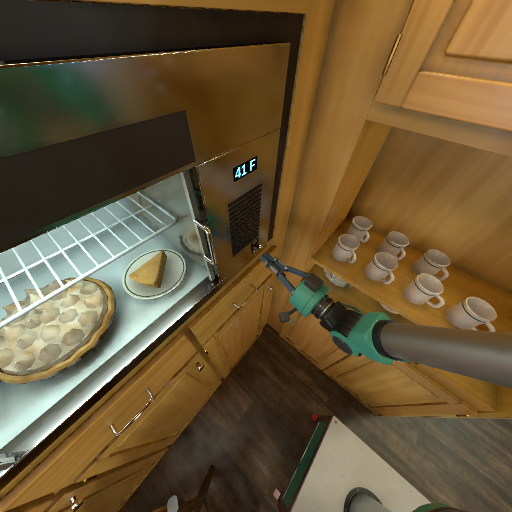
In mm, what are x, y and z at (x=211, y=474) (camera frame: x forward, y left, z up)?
(1054, 239, -1171)

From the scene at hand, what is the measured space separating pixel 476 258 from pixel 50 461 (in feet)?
4.486

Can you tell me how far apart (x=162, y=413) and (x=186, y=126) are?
93.1 centimetres

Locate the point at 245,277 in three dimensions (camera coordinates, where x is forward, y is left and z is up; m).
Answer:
(0.666, 0.036, -0.073)

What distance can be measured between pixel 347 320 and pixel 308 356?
3.687 feet

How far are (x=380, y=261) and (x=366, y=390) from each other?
33.48 inches

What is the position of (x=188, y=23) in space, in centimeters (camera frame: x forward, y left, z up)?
(21.3, 7.3, 25.1)

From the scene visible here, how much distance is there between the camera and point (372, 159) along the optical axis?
743mm

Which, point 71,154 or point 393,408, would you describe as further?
point 393,408

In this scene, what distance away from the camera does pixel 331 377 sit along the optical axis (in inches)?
53.42

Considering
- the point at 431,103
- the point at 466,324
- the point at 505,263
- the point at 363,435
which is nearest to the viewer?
the point at 431,103

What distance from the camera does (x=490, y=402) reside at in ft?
2.220

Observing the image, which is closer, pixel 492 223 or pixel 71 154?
pixel 71 154

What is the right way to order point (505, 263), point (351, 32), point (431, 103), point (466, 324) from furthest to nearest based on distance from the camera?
point (505, 263) → point (466, 324) → point (351, 32) → point (431, 103)

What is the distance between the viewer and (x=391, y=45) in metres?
0.345

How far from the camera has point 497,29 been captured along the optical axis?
0.266 m

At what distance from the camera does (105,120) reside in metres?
0.189

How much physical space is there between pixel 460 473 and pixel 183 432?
169.1cm

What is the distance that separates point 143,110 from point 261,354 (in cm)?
163.3

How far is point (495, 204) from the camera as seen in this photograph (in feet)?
2.111

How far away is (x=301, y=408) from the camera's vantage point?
52.79 inches

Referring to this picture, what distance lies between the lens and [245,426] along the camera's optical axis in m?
1.273

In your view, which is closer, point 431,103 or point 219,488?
point 431,103
